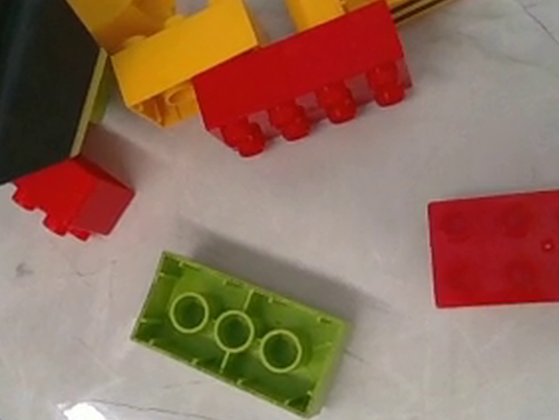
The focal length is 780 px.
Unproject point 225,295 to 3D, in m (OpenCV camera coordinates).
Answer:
(-0.018, 0.028, 0.257)

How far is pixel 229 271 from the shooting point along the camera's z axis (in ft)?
0.89

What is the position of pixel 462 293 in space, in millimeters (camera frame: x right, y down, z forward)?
(52, 24, 233)

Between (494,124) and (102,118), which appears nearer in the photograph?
(494,124)

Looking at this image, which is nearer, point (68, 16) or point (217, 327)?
point (68, 16)

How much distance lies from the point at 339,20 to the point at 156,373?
133 mm

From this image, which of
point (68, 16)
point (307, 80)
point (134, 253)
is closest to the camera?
point (68, 16)

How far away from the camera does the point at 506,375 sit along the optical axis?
0.24 metres

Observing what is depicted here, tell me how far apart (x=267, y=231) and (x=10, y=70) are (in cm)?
10.6

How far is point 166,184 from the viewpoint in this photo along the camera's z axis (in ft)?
0.92

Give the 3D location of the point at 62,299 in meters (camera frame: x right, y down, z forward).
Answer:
(-0.081, 0.034, 0.285)

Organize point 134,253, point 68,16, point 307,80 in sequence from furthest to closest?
point 134,253 → point 307,80 → point 68,16

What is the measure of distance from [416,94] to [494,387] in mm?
96

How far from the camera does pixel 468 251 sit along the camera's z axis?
0.768 feet

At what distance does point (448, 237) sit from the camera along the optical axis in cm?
23.5

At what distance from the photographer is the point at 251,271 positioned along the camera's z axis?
26.9cm

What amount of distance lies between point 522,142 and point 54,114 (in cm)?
14.3

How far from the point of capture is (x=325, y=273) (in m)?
0.26

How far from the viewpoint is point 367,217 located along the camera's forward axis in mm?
262

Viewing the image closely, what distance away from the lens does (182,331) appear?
0.836 ft

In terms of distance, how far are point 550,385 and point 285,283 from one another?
0.09 meters

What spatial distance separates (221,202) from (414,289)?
0.07 m
